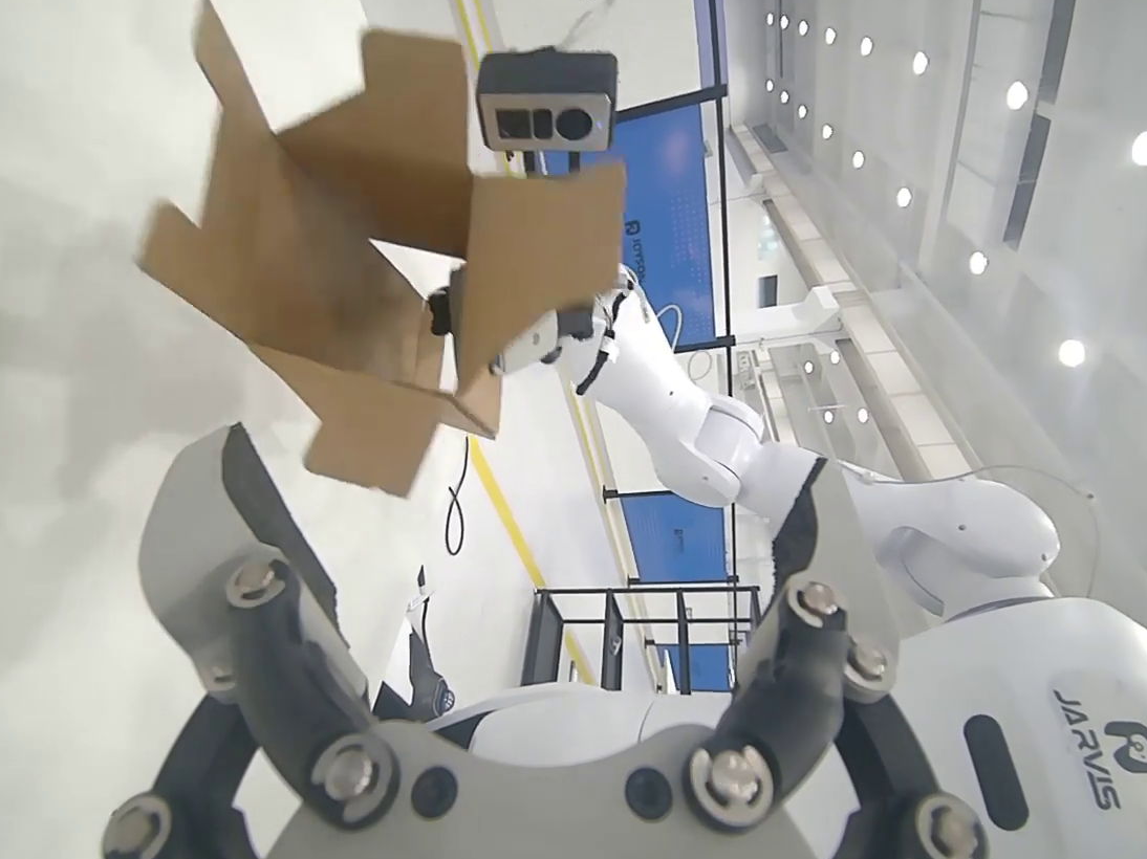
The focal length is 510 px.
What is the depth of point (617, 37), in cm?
239.8
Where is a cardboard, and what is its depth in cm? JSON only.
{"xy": [282, 263], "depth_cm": 18.3}
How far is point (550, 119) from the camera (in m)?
0.236
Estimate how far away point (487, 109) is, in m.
0.233
